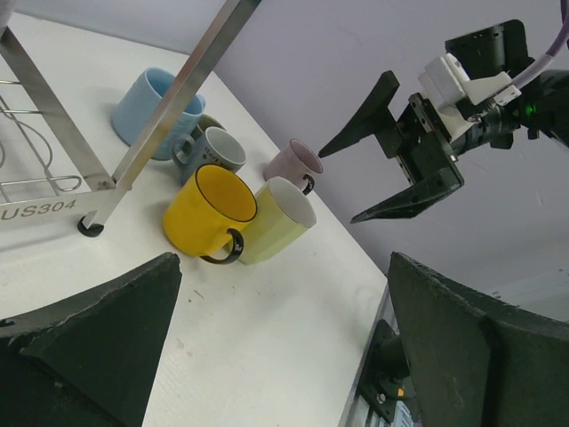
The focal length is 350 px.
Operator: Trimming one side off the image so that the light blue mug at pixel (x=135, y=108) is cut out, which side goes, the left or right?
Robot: Left
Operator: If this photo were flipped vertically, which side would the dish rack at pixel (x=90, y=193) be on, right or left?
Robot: Left
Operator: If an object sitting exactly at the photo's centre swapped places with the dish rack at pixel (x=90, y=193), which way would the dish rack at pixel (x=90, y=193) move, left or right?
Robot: Right
